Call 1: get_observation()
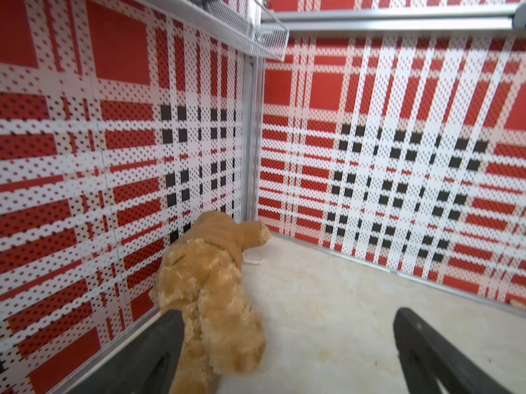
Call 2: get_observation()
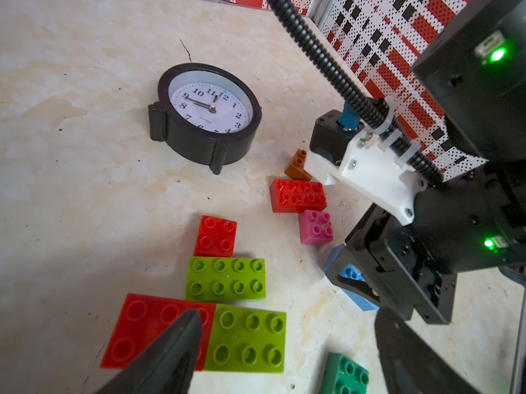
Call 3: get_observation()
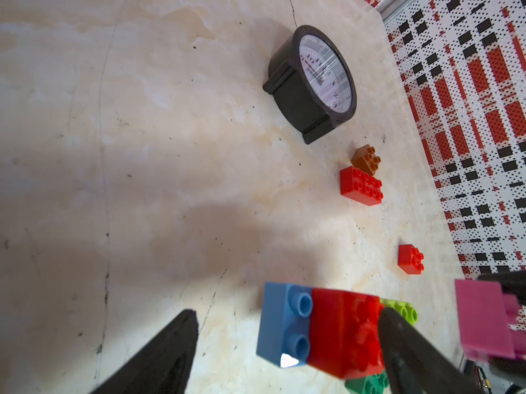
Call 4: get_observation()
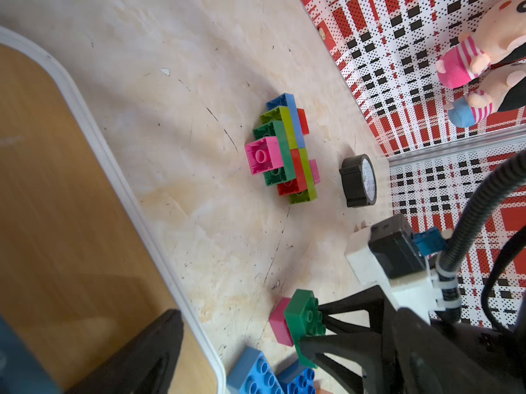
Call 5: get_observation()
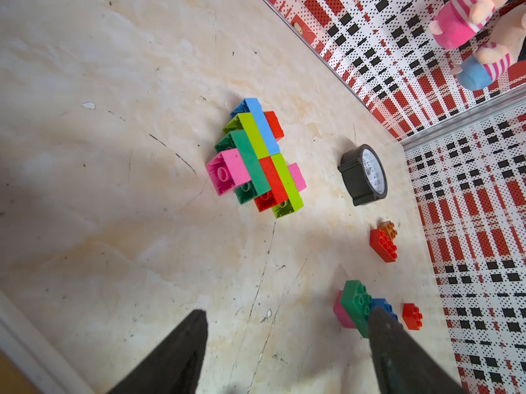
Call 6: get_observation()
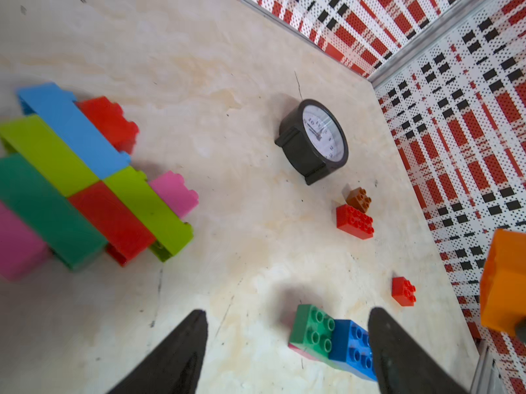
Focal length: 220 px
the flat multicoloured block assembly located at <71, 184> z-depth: 5.6 inches
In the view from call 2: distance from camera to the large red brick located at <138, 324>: 4.9 inches
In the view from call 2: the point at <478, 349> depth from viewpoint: 10.3 inches
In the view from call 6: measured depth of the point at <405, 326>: 13.0 inches
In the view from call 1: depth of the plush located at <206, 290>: 10.9 inches
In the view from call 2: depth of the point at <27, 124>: 8.3 inches
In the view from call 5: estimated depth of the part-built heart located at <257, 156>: 9.0 inches
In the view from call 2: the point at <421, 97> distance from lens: 18.1 inches
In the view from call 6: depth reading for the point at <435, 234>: 22.9 inches
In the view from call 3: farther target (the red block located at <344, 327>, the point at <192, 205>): the point at <192, 205>
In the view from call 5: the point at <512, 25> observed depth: 14.7 inches
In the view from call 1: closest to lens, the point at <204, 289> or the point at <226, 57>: the point at <204, 289>
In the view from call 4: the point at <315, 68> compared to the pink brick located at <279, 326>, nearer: the pink brick located at <279, 326>
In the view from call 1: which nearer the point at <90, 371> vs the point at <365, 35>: the point at <90, 371>
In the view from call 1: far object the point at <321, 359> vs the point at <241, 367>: the point at <321, 359>
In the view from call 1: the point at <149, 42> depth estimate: 12.3 inches
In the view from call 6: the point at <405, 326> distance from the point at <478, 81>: 22.8 inches
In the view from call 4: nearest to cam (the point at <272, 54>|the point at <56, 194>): the point at <56, 194>
